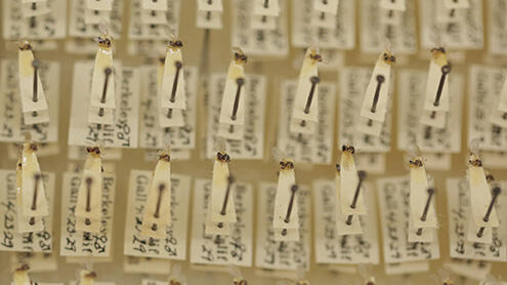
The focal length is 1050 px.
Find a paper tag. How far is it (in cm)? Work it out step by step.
Location: (171, 232)
Edges: (150, 171), (157, 256)
Size in pixels = √((157 - 150)² + (256 - 171)²) = 85 px
Actual size ≈ 1.3 cm
Depth = focal length × actual size / size in pixels = 1050 × 1.3 / 85 = 16.1 cm
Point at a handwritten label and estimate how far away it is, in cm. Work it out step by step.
Location: (282, 248)
Edges: (276, 184), (285, 269)
Size in pixels = √((285 - 276)² + (269 - 184)²) = 85 px
Actual size ≈ 1.3 cm
Depth = focal length × actual size / size in pixels = 1050 × 1.3 / 85 = 16.1 cm
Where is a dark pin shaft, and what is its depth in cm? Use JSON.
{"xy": [35, 81], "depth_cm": 15.0}
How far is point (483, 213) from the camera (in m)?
0.151
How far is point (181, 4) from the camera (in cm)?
16.2
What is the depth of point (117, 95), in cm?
15.7
